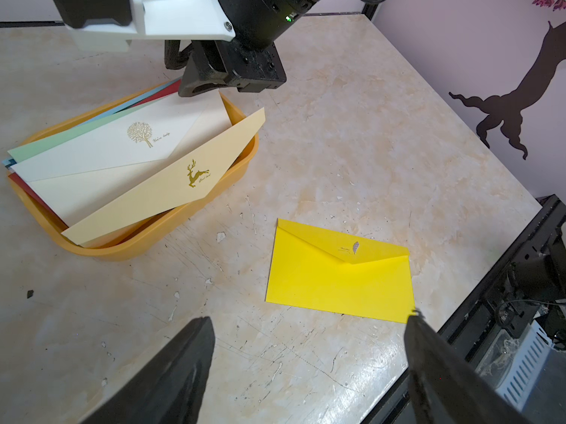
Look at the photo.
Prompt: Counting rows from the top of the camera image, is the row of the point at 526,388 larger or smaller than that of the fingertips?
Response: Larger.

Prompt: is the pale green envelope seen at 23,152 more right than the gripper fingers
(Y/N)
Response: N.

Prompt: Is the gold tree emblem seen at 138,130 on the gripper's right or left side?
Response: Left.

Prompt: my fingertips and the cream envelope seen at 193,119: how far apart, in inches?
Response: 11.4 in.

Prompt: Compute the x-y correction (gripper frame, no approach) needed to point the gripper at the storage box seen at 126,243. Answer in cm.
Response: 17.4 cm to the left, 6.8 cm down.

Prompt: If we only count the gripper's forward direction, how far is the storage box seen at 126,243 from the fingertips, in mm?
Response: 137 mm.

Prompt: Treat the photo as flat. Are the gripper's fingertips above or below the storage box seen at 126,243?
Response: Below.

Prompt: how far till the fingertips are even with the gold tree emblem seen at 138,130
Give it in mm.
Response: 213 mm.

